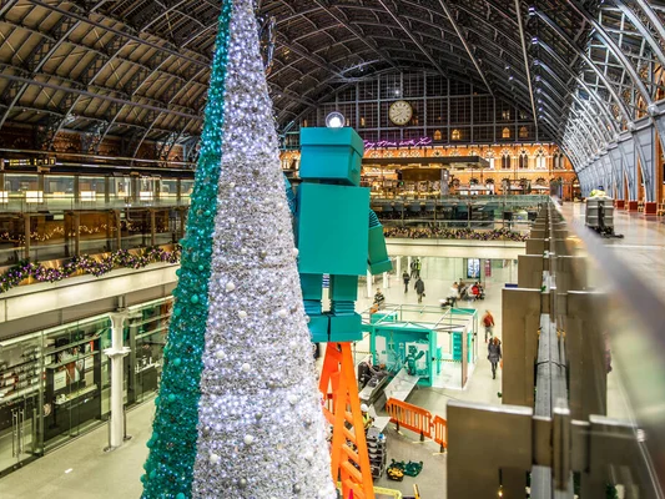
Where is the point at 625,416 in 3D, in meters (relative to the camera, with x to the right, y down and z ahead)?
(0.37, 0.21, 0.73)

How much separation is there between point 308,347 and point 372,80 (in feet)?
191

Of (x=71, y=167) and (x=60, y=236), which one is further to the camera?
(x=71, y=167)

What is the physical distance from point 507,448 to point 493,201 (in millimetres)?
29810

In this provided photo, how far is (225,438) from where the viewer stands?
390 centimetres

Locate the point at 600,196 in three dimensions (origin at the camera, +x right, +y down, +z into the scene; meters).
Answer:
(3.71, -0.73, 8.10)

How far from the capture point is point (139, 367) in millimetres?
17100

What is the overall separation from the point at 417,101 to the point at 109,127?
1203 inches

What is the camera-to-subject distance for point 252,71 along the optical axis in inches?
170

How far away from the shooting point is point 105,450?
43.4 ft

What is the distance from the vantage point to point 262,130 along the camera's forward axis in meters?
4.31

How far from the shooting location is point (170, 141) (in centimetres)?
5252

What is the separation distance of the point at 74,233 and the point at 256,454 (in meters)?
12.9

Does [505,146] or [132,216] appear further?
[505,146]

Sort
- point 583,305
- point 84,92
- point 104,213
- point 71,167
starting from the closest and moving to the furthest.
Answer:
1. point 583,305
2. point 104,213
3. point 71,167
4. point 84,92

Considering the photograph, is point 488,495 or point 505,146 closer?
point 488,495

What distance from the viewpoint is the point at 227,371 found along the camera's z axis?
393 centimetres

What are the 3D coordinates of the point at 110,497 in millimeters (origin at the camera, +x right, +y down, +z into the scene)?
(-4063, 4531, 10708)

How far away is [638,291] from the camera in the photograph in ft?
2.96

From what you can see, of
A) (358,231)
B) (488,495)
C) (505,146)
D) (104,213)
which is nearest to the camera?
(488,495)

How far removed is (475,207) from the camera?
99.3 ft

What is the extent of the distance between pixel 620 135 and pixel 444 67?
99.1ft

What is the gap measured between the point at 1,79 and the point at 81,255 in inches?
948
